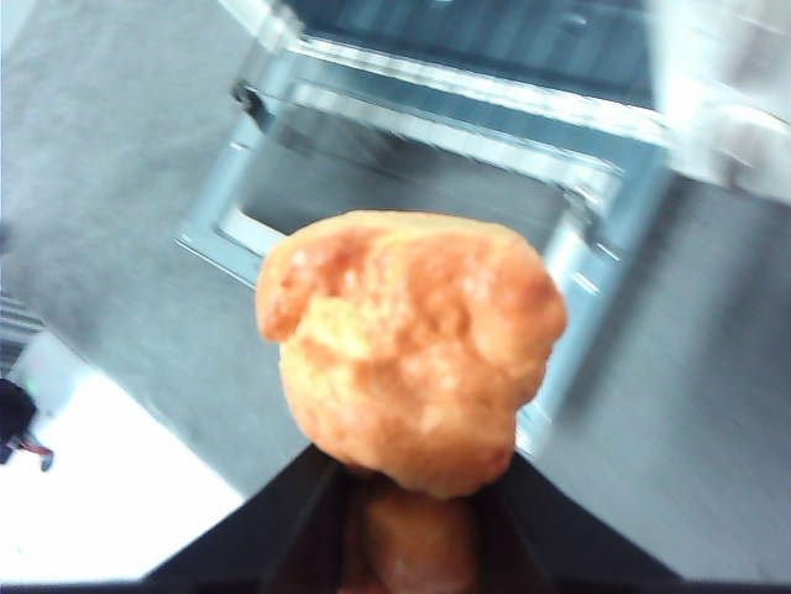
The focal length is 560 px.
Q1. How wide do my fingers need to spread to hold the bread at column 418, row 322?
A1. Maybe 4.8 cm.

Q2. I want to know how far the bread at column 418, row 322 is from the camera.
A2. Maybe 8.2 cm.

